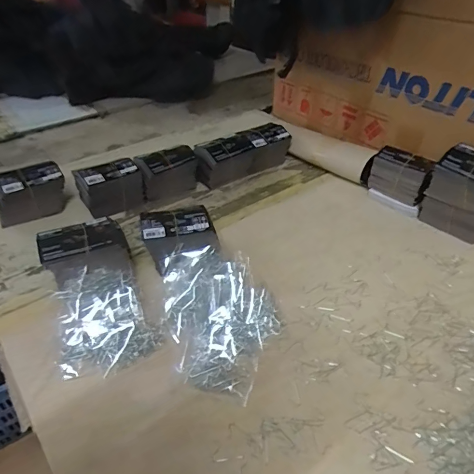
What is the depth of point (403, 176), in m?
0.702
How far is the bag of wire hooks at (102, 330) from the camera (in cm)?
48.8
